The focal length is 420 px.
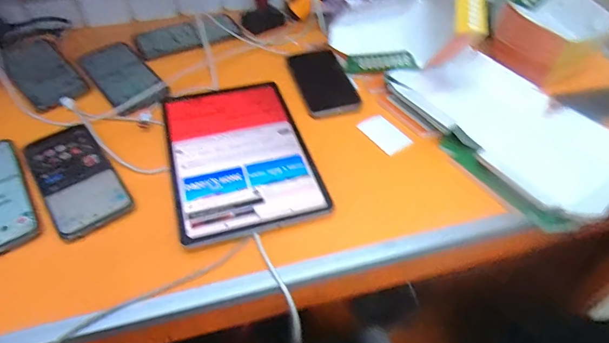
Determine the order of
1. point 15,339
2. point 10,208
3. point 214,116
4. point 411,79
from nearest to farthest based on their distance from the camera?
point 15,339 → point 10,208 → point 214,116 → point 411,79

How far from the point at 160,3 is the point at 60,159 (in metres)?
0.367

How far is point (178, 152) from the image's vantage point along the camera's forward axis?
1.649 feet

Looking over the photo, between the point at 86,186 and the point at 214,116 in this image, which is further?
the point at 214,116

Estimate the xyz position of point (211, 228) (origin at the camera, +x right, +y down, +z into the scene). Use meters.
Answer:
(-0.097, 0.059, 0.431)

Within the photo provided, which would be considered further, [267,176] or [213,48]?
[213,48]

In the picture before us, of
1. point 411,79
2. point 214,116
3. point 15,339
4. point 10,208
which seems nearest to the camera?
point 15,339

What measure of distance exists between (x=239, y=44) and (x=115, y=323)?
1.504ft

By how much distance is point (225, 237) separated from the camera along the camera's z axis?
431 millimetres

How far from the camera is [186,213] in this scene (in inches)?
17.36

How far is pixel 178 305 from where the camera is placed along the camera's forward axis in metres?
0.386

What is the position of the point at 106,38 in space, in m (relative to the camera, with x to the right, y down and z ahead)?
(-0.325, -0.219, 0.681)

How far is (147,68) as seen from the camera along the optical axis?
2.086 feet

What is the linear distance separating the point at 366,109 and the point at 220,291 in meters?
0.314

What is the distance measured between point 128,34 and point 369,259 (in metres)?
0.548

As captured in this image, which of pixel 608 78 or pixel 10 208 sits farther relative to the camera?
pixel 608 78

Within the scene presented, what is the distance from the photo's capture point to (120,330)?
14.73 inches

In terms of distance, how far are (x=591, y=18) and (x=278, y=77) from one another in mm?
459

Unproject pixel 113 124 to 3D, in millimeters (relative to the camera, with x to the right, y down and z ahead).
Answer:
(-253, -62, 550)

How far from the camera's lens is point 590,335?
0.951 metres

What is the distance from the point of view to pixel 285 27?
0.738m

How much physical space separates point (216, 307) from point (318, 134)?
253mm

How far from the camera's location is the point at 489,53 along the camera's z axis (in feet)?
2.173
